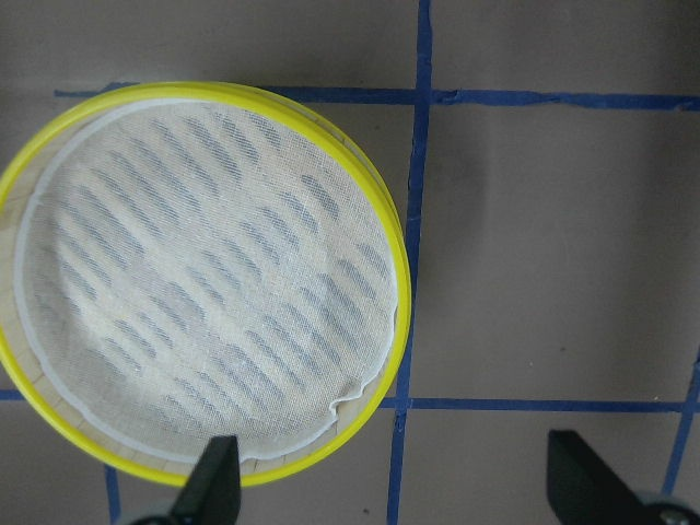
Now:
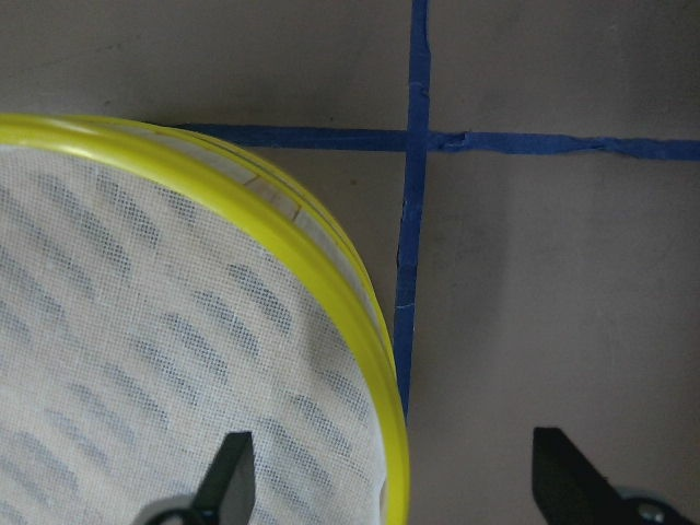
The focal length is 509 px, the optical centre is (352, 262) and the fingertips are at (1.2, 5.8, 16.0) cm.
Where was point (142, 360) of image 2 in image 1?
[247, 235]
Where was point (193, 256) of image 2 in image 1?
[279, 169]
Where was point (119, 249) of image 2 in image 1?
[235, 165]
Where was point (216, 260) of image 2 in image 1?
[293, 172]
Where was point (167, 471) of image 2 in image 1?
[261, 308]
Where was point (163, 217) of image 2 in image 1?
[262, 144]
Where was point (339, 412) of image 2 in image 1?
[368, 270]
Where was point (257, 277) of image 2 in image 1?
[318, 182]
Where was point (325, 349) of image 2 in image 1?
[360, 229]
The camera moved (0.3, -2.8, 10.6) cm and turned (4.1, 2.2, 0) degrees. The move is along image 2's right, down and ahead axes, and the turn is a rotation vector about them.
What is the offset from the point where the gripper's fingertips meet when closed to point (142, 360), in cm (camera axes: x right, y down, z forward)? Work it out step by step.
Same point in image 1: (247, 235)
Lens distortion: small
With the camera's turn undone = (247, 235) rotated by (-4.1, -2.2, 0) degrees = (227, 271)
Disparity in y = 271 - 360 = -89 px
Pixels from centre = 271 - 262 = 9 px
Depth = (focal length * move down - pixels from centre * move ahead) / disparity = (509 * (-2.8) - 9 * 10.6) / (-89) = (-1425.2 - 95.4) / (-89) = -1520.6 / (-89) = 17.1 cm
Right of the camera = (x - centre x) * depth / focal length = (142 - 352) * 17.1 / 509 = -7.1 cm
Down from the camera = (y - centre y) * depth / focal length = (360 - 262) * 17.1 / 509 = 3.3 cm
From the fingertips = (right, down, depth) - fingertips = (-7.1, 3.3, 17.1) - (1.2, 5.8, 16.0) = (-8.3, -2.5, 1.1) cm
Would closing now pinch that exact spot? no
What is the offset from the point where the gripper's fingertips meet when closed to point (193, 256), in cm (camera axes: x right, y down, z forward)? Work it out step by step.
Same point in image 1: (279, 169)
Lens distortion: small
With the camera's turn undone = (279, 169) rotated by (-4.1, -2.2, 0) degrees = (260, 206)
Disparity in x = 260 - 193 = 67 px
Pixels from centre = 260 - 352 = -92 px
Depth = (focal length * move right - pixels from centre * move ahead) / disparity = (509 * 0.3 - (-92) * 10.6) / 67 = (152.7 - (-975.2)) / 67 = 1127.9 / 67 = 16.8 cm
Right of the camera = (x - centre x) * depth / focal length = (193 - 352) * 16.8 / 509 = -5.2 cm
Down from the camera = (y - centre y) * depth / focal length = (256 - 262) * 16.8 / 509 = -0.2 cm
From the fingertips = (right, down, depth) - fingertips = (-5.2, -0.2, 16.8) - (1.2, 5.8, 16.0) = (-6.4, -6.0, 0.8) cm
Would closing now pinch that exact spot? no
